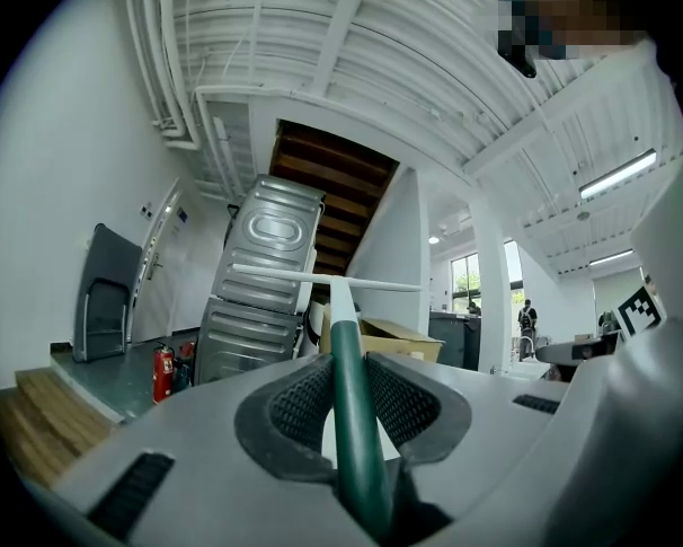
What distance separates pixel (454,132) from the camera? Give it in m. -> 1.16
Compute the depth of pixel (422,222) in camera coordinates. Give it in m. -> 1.30
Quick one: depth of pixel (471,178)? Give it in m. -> 1.44
